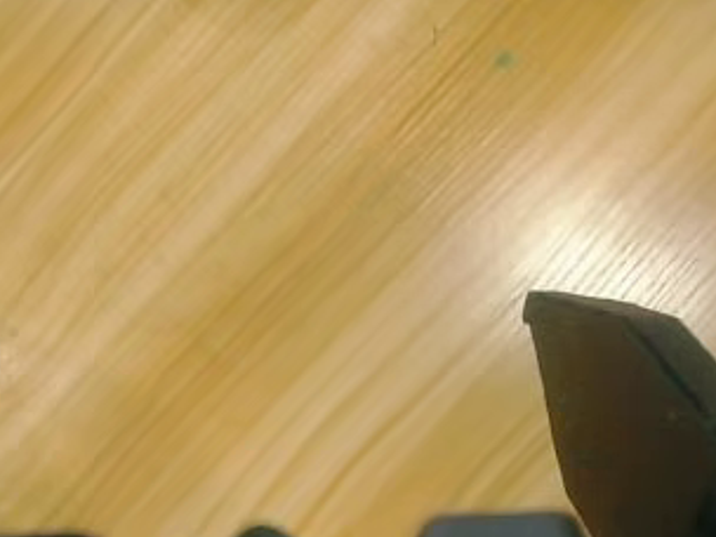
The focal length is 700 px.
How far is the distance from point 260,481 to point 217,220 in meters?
0.118

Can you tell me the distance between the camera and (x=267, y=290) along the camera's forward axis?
12.17 inches

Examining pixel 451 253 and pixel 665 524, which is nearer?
pixel 665 524

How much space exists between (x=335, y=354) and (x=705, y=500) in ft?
0.751

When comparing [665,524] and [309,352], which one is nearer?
[665,524]

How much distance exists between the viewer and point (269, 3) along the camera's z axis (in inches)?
13.36

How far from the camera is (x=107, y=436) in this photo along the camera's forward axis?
29.3cm

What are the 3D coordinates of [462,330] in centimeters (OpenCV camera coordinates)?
(4.4, 2.7, 30.6)

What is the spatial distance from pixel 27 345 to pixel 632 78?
0.947ft

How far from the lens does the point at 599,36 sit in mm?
336

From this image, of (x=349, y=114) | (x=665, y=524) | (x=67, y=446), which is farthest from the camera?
(x=349, y=114)

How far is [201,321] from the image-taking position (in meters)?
0.306

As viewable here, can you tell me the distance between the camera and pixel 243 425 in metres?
0.295

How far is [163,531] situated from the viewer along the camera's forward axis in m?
0.284

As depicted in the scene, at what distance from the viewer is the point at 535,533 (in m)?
0.055

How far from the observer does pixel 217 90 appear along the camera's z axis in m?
0.330

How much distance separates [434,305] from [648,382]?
0.216 metres

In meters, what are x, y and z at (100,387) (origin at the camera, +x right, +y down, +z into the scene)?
(-0.115, 0.052, 0.298)

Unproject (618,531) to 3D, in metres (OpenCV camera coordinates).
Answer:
(0.035, 0.036, 0.096)

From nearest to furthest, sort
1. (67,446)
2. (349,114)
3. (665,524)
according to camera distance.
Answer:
(665,524) → (67,446) → (349,114)

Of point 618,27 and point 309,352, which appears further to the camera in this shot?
point 618,27

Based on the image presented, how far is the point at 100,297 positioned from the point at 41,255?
0.115 ft

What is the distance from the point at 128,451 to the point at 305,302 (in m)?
0.102
